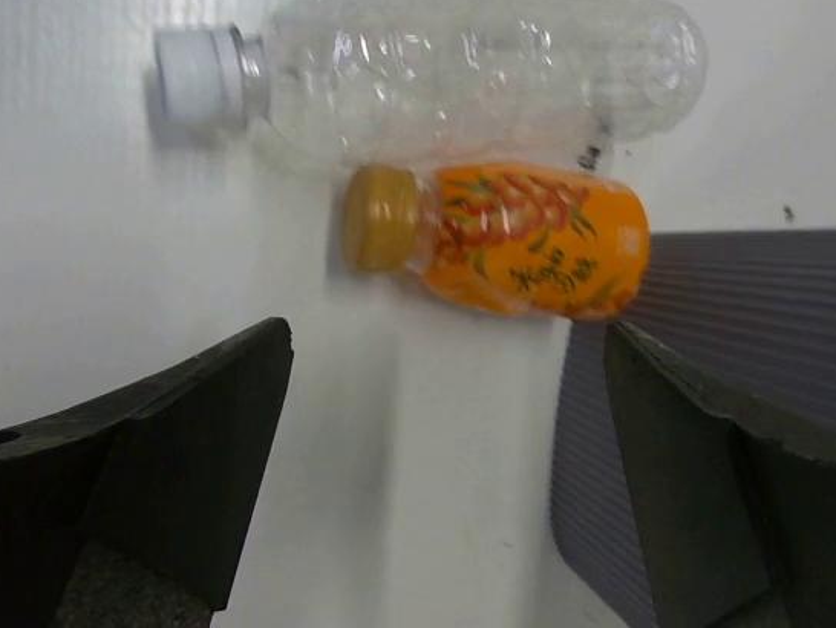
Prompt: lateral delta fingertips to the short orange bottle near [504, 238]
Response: 1.8cm right

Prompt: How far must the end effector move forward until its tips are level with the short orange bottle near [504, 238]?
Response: approx. 6.3cm

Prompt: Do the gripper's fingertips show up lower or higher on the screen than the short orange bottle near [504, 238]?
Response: lower

